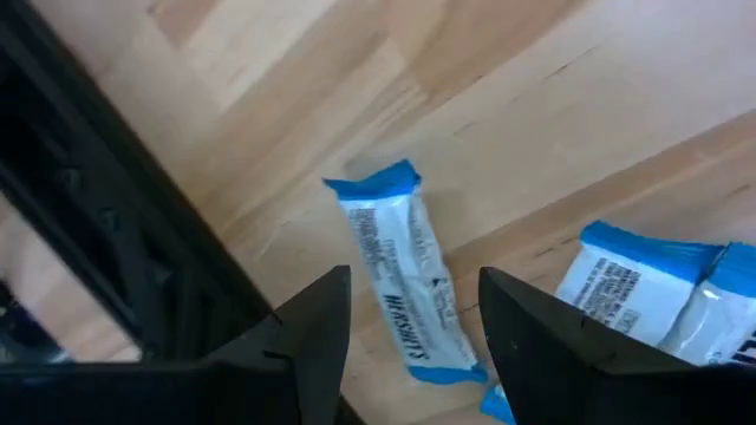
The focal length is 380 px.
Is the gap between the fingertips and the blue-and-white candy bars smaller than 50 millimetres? Yes
